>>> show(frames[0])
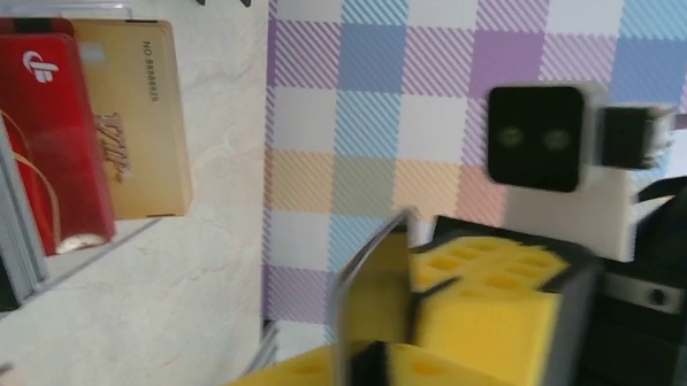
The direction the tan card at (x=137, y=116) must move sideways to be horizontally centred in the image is right.
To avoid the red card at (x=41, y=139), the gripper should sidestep right.
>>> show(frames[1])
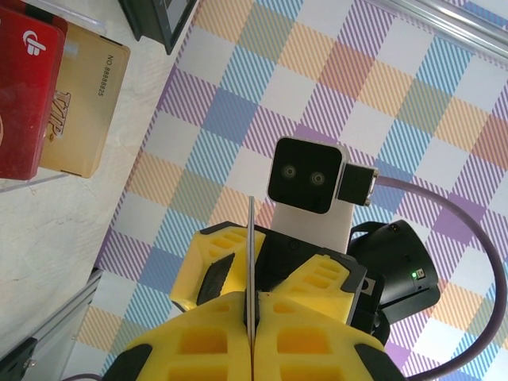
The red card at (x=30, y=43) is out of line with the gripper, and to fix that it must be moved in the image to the right.
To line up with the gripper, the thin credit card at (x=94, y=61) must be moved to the right in this image.
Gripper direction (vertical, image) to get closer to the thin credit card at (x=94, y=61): up.
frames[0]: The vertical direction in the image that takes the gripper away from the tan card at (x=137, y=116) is down.
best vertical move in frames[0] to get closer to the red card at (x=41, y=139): up
